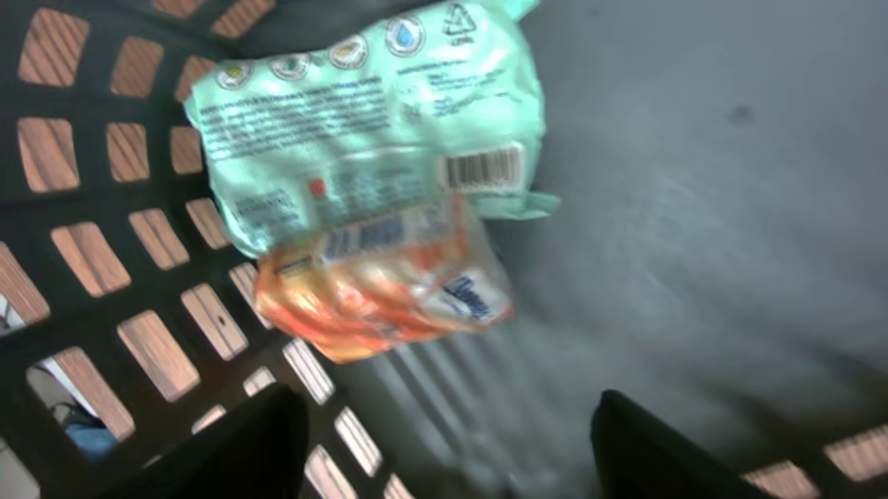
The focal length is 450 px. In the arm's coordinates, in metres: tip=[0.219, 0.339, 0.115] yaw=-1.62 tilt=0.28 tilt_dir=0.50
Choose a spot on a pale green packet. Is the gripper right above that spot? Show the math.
Pale green packet: at (383, 119)
Where the gripper would land: (469, 317)
Offset right in the image ≈ -0.029 m
Offset up in the image ≈ 0.064 m
Image right, in the arm's axes = (cos(yaw), sin(yaw)) = (cos(-1.62), sin(-1.62)) = (-0.049, -0.999)
Image up, in the arm's axes = (-sin(yaw), cos(yaw)) = (0.999, -0.049)
Move = offset right × image right + offset up × image up = -0.029 × (-0.049, -0.999) + 0.064 × (0.999, -0.049) = (0.065, 0.026) m
Target = tip + move = (0.219, 0.339) + (0.065, 0.026) = (0.284, 0.365) m
Distance to move = √(0.065² + 0.026²) = 0.070 m
Lined up (within 0.02 m)? 0.070 ≥ 0.02, so no
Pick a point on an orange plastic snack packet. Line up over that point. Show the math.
Orange plastic snack packet: at (393, 282)
Where the gripper would land: (469, 317)
Offset right in the image ≈ -0.021 m
Offset up in the image ≈ 0.016 m
Image right, in the arm's axes = (cos(yaw), sin(yaw)) = (cos(-1.62), sin(-1.62)) = (-0.049, -0.999)
Image up, in the arm's axes = (-sin(yaw), cos(yaw)) = (0.999, -0.049)
Move = offset right × image right + offset up × image up = -0.021 × (-0.049, -0.999) + 0.016 × (0.999, -0.049) = (0.017, 0.020) m
Target = tip + move = (0.219, 0.339) + (0.017, 0.020) = (0.236, 0.359) m
Distance to move = √(0.017² + 0.020²) = 0.026 m
Lined up before the move (within 0.02 m)? 0.026 ≥ 0.02, so no
